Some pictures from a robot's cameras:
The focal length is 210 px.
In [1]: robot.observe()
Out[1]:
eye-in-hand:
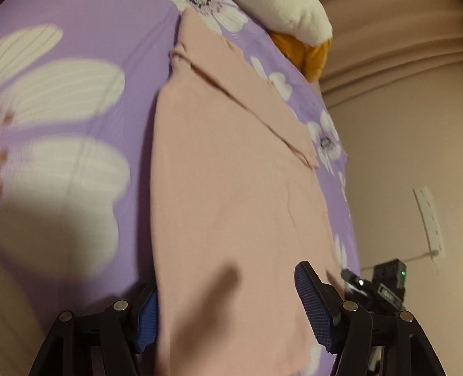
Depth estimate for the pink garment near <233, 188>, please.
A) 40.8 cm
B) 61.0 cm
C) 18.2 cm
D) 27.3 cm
C
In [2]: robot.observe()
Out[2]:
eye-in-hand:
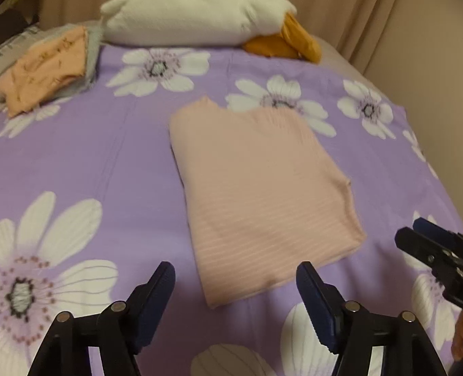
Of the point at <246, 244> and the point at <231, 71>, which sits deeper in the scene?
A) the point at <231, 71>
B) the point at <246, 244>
A
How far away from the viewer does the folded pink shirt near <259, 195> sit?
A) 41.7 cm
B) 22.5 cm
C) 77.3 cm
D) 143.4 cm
B
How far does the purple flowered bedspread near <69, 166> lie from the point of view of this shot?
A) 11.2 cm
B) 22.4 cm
B
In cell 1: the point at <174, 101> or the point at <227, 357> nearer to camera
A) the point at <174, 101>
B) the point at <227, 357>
B
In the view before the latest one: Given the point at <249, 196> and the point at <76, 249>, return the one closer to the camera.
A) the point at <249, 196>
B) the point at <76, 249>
B
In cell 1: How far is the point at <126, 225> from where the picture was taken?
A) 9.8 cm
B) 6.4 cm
A
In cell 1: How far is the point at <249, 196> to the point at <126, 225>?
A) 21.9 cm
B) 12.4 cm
B
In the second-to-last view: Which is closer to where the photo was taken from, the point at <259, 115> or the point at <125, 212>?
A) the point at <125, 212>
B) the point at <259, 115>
A
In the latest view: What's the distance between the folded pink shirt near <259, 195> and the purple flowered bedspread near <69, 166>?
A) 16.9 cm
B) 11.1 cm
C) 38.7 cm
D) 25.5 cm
D
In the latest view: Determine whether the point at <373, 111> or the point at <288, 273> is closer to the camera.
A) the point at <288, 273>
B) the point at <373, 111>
A
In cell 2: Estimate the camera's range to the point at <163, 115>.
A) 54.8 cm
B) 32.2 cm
B
